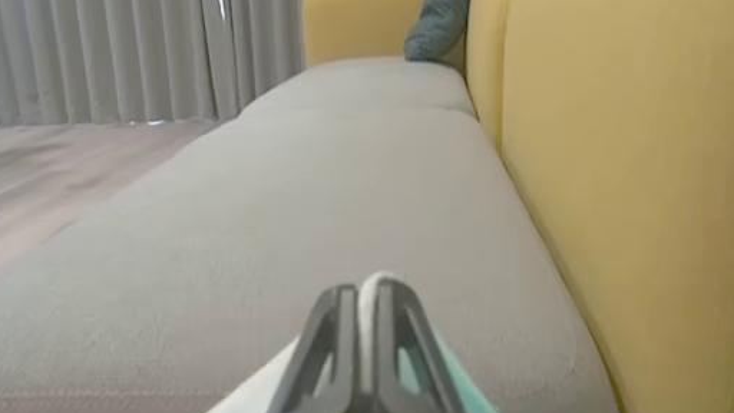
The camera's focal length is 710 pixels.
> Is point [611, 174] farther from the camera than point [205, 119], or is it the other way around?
Point [205, 119]
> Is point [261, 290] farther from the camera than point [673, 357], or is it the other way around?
Point [261, 290]
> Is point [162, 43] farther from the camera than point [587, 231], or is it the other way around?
Point [162, 43]
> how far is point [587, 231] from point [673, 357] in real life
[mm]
203 millimetres
